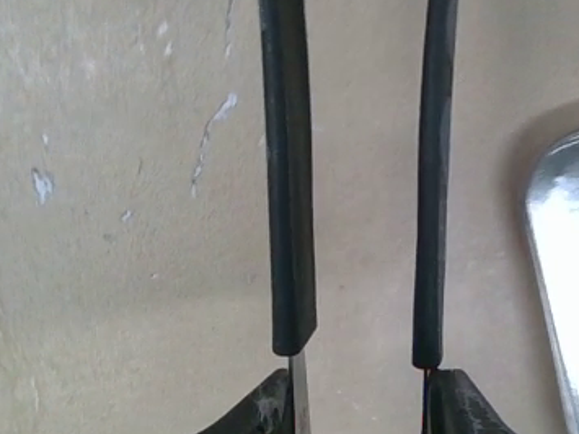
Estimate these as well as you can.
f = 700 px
What's the depth to the spot at <483, 433>, in millimeters? Use a full sentence. Answer: The spot at <483, 433> has a depth from the camera of 104 mm.
Estimate how far from the lens the spot at <535, 387> is. Measure in millimeters. Use a full sentence. Answer: Along the camera's viewing axis, the spot at <535, 387> is 215 mm out.
For the log: distance between the spot at <100, 17> and the spot at <535, 387>, in millimeters? Use a full sentence. Answer: The vector from the spot at <100, 17> to the spot at <535, 387> has a length of 167 mm.
Now find how far the spot at <353, 137> is from the spot at <70, 302>. Measure in millimeters. Use a full sentence. Answer: The vector from the spot at <70, 302> to the spot at <353, 137> has a length of 94 mm.
